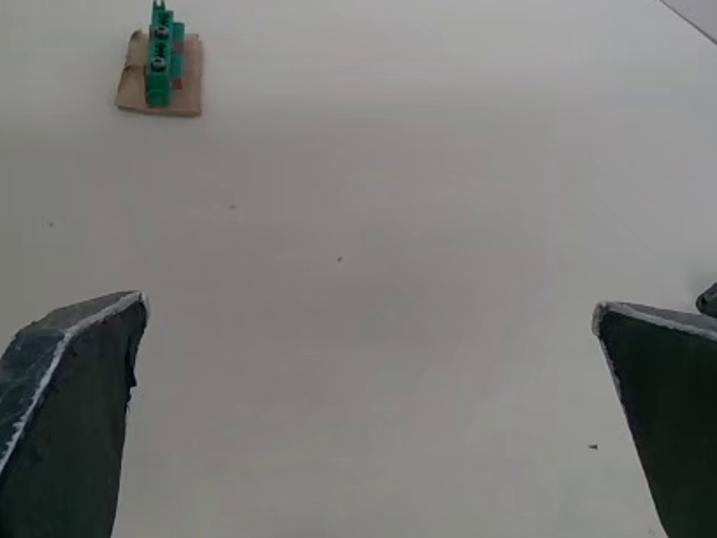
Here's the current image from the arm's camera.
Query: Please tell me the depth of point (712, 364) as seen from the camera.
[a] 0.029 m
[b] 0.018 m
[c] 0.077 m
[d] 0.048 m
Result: [c] 0.077 m
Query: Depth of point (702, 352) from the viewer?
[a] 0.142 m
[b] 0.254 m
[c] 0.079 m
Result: [c] 0.079 m
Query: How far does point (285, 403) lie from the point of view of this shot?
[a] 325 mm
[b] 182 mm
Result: [b] 182 mm
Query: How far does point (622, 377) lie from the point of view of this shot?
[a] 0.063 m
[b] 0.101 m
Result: [b] 0.101 m
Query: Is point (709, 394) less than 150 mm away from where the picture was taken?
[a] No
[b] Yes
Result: [b] Yes
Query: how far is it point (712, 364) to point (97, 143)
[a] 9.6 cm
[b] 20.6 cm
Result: [b] 20.6 cm
